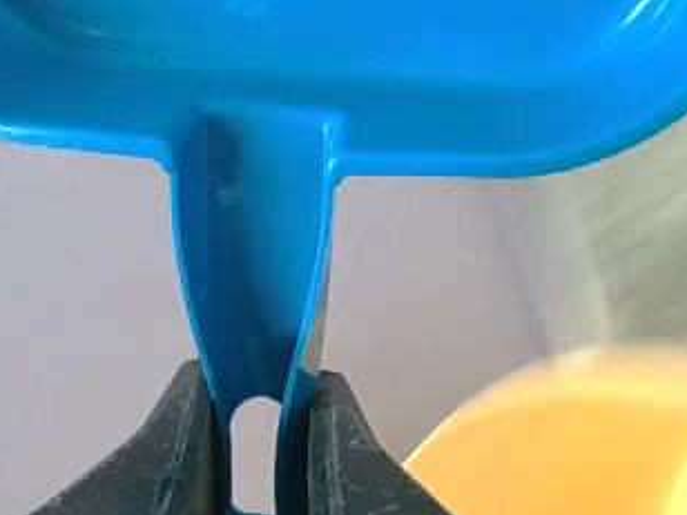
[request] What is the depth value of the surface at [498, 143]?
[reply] Roughly 11.0 cm.
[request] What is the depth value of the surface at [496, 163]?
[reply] Roughly 10.7 cm.
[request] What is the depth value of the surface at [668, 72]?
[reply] Roughly 11.0 cm.
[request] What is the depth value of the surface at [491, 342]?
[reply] Roughly 55.1 cm.
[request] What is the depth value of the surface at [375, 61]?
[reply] Roughly 12.6 cm.
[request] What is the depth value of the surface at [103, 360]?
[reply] Roughly 37.7 cm.
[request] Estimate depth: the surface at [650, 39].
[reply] 11.8 cm from the camera.
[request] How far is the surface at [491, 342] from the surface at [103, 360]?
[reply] Around 26.3 cm, point to point.
